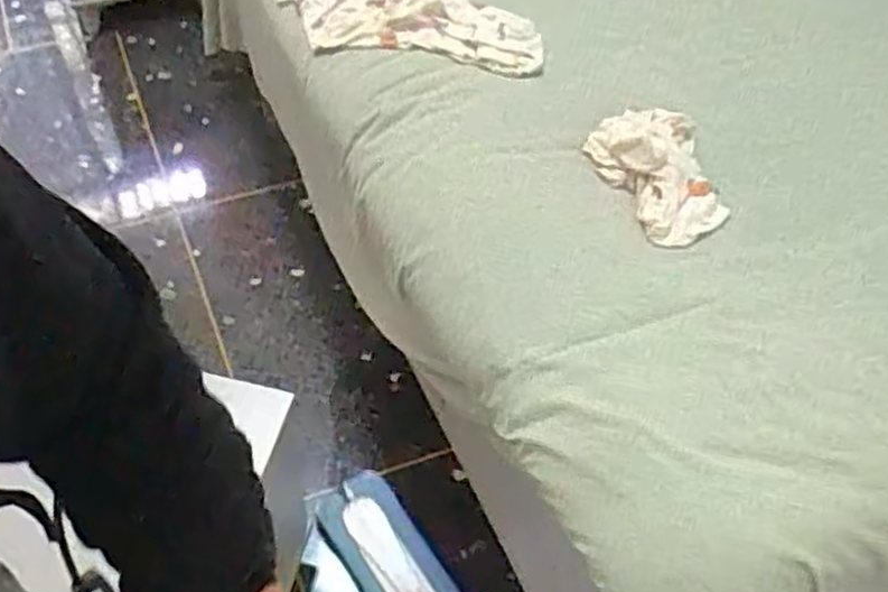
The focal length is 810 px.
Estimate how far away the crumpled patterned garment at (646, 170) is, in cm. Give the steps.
Edge pixels: (615, 115), (698, 241)
True size ≈ 18.7 cm
Apparent size = √((698 - 615)² + (241 - 115)²) = 151 px
Distance = focal length · true size / apparent size = 810 · 18.7 / 151 = 100.3 cm
